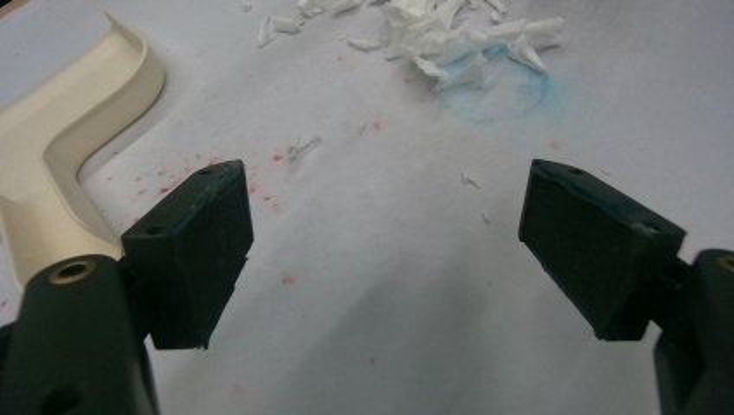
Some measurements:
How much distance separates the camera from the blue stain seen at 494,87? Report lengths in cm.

Roughly 15.9 centimeters.

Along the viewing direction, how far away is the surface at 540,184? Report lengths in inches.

It's about 3.6 inches away.

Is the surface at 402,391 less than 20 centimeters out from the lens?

yes

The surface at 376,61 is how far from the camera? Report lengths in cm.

It's 18.4 centimeters away.

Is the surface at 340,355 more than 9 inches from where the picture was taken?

no

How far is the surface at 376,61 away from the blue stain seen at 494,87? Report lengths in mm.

Close to 59 millimeters.

